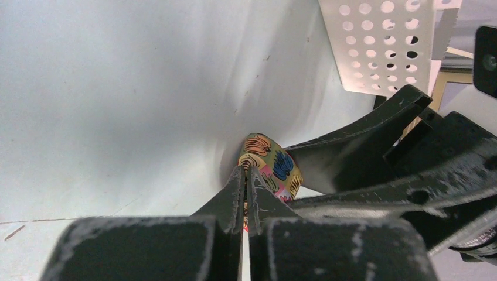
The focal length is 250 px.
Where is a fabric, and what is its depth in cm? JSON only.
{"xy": [263, 154], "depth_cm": 15.9}
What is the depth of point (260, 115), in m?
0.19
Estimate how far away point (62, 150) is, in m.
0.10
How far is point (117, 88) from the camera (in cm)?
10.6
